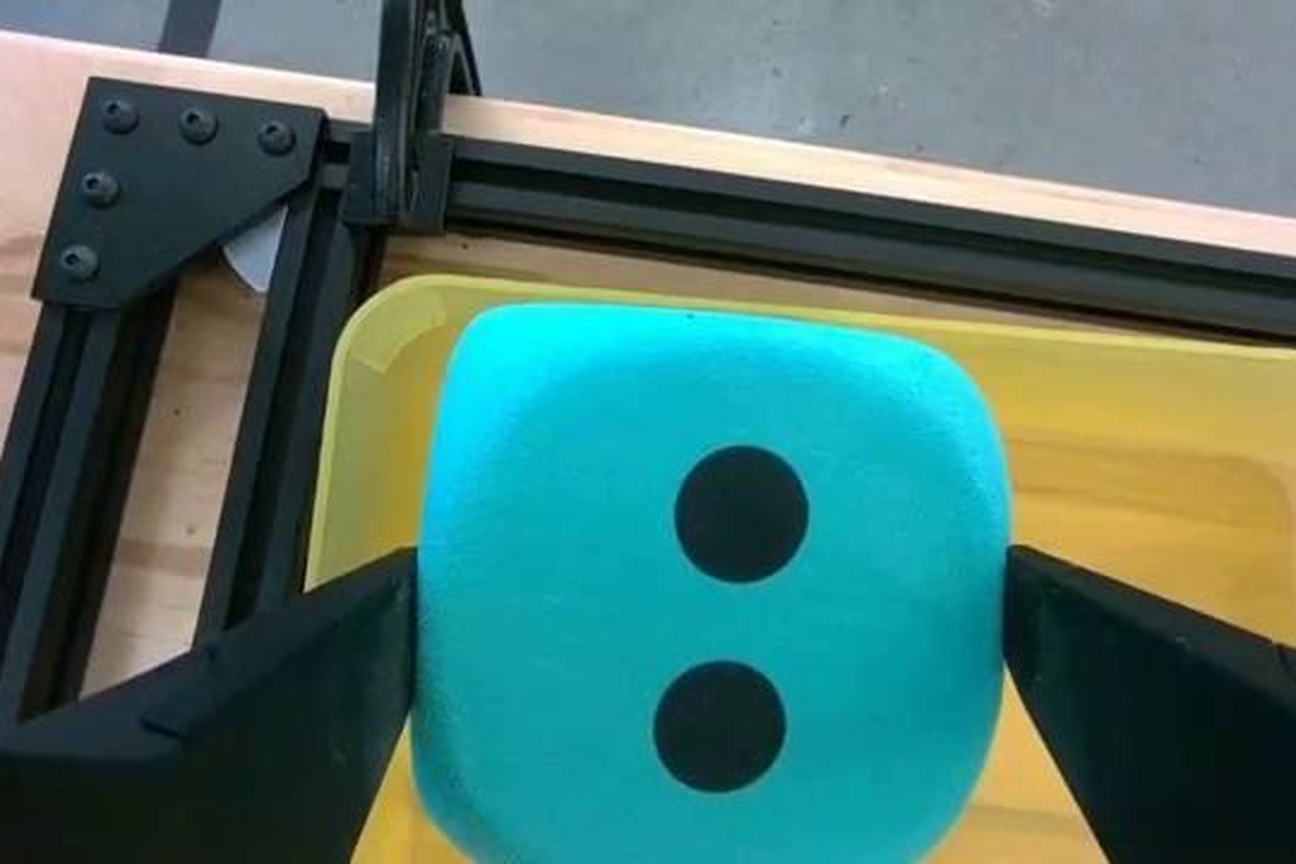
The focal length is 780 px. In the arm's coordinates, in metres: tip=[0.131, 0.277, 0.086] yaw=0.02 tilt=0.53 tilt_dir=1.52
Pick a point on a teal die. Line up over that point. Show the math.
Teal die: at (711, 610)
Where the gripper would land: (717, 574)
Error right in the image ~ -0.002 m
Error up in the image ~ -0.004 m
Image right, in the arm's axes = (cos(yaw), sin(yaw)) = (cos(0.02), sin(0.02)) = (1.000, 0.020)
Image up, in the arm's axes = (-sin(yaw), cos(yaw)) = (-0.020, 1.000)
Move = error right * image right + error up * image up = -0.002 * (1.000, 0.020) + (-0.004) * (-0.020, 1.000) = (-0.002, -0.004) m
Target = tip + move = (0.131, 0.277) + (-0.002, -0.004) = (0.129, 0.273) m
Length of the move = sqrt((-0.002)**2 + (-0.004)**2) = 0.004 m
Already lined up (within 0.02 m)? 0.004 < 0.02, so yes
